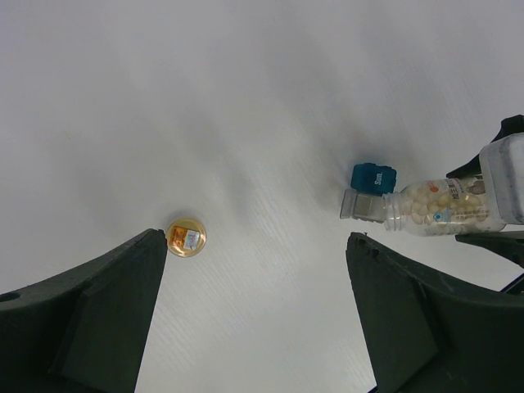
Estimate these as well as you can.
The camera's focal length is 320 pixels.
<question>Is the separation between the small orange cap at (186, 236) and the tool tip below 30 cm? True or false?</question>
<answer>True</answer>
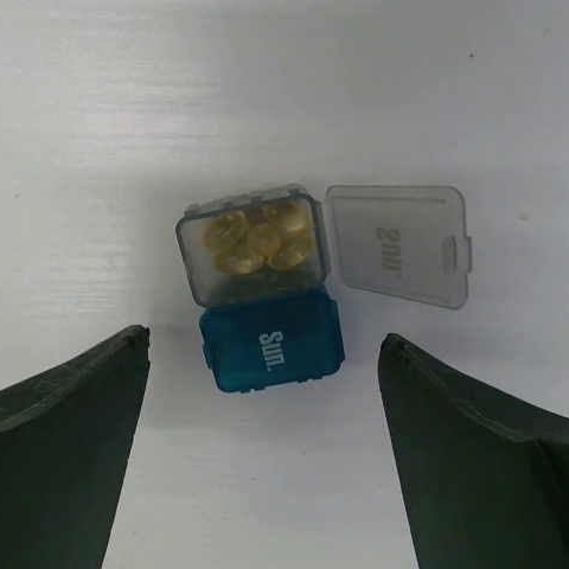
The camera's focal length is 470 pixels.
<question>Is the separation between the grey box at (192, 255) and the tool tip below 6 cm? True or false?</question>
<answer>True</answer>
